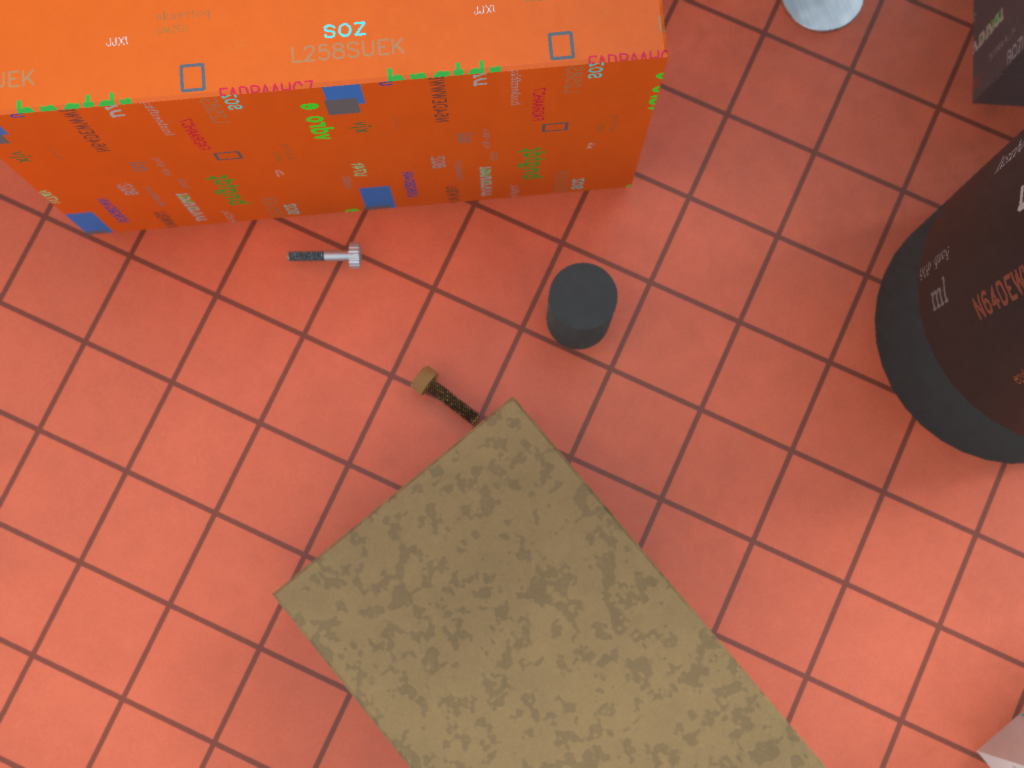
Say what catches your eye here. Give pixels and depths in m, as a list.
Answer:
- cap [581, 305]: 0.341 m

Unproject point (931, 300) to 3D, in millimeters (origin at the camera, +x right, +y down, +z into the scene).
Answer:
(101, -20, 318)

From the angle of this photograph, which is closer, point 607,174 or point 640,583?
point 640,583

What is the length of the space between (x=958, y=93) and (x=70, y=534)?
27.8 cm

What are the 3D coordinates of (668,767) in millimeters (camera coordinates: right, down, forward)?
(37, 91, 314)

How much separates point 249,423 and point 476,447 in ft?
0.24

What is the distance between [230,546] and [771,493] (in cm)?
14.8

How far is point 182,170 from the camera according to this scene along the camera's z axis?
1.073 ft

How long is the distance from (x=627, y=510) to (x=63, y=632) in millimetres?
155

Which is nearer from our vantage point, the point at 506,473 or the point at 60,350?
the point at 506,473

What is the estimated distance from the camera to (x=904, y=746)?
0.35 metres

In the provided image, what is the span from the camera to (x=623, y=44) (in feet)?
0.93

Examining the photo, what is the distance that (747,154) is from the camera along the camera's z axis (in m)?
0.38

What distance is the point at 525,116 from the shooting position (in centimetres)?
31.2

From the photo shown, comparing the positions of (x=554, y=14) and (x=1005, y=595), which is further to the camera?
(x=1005, y=595)

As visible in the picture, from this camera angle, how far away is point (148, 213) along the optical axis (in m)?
0.36

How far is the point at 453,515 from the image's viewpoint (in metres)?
0.32

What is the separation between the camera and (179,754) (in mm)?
349
